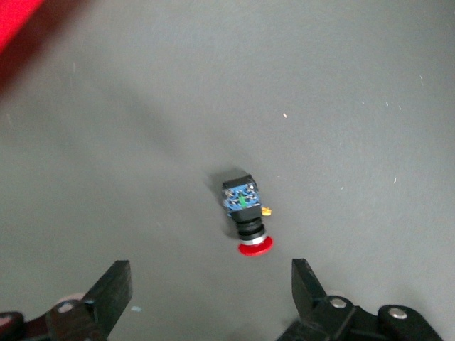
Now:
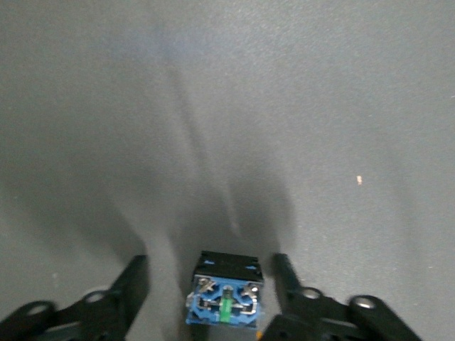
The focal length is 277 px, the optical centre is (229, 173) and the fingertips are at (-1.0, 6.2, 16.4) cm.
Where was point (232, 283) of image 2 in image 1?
[240, 187]
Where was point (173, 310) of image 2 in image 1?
[221, 216]
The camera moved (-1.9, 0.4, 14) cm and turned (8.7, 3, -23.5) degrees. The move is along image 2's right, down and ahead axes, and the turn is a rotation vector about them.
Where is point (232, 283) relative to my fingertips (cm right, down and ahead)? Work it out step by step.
In image 1: (240, 187)
Lens distortion: small
With the camera's turn undone = (240, 187) rotated by (-8.7, -3, 23.5) degrees = (211, 229)
Parallax in y = 229 - 283 = -54 px
Pixels from centre = 229 - 173 = 56 px
Depth = (focal length · move down - pixels from centre · move ahead) / parallax = (277 · 0.4 - 56 · 14) / (-54) = (110.8 - 784) / (-54) = -673.2 / (-54) = 12.5 cm
Right of the camera = (x - centre x) · depth / focal length = (232 - 229) · 12.5 / 277 = 0.1 cm
Down from the camera = (y - centre y) · depth / focal length = (283 - 173) · 12.5 / 277 = 5.0 cm
Offset = (right, down, depth) - fingertips = (0.1, 5.0, 12.5) - (-1.0, 6.2, 16.4) = (1.1, -1.2, -3.9) cm
Between the fingers? maybe
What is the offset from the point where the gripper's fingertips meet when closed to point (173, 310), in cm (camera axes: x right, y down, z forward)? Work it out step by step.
In image 1: (221, 216)
Lens distortion: small
With the camera's turn undone = (221, 216) rotated by (-8.7, -3, 23.5) degrees = (180, 249)
Parallax in y = 249 - 310 = -61 px
Pixels from centre = 249 - 173 = 76 px
Depth = (focal length · move down - pixels from centre · move ahead) / parallax = (277 · 0.4 - 76 · 14) / (-61) = (110.8 - 1064) / (-61) = -953.2 / (-61) = 15.6 cm
Right of the camera = (x - centre x) · depth / focal length = (173 - 229) · 15.6 / 277 = -3.2 cm
Down from the camera = (y - centre y) · depth / focal length = (310 - 173) · 15.6 / 277 = 7.7 cm
Offset = (right, down, depth) - fingertips = (-3.2, 7.7, 15.6) - (-1.0, 6.2, 16.4) = (-2.2, 1.5, -0.8) cm
Between the fingers? maybe
